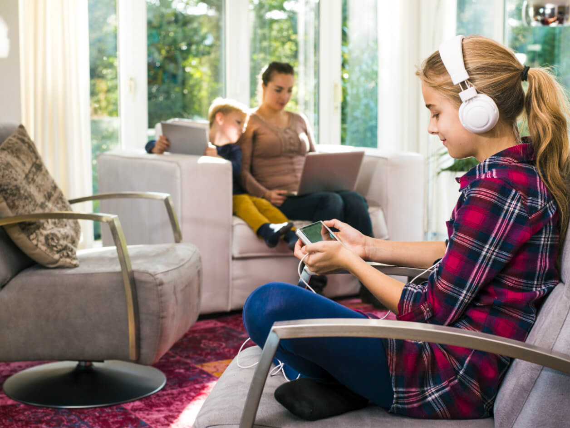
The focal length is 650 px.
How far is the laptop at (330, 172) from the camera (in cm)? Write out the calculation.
Edges: (298, 194), (364, 152)
Real size ≈ 34.9 cm
Apparent size = √((364 − 298)² + (194 − 152)²) = 78 px
Depth = focal length × real size / apparent size = 650 × 34.9 / 78 = 290.8 cm
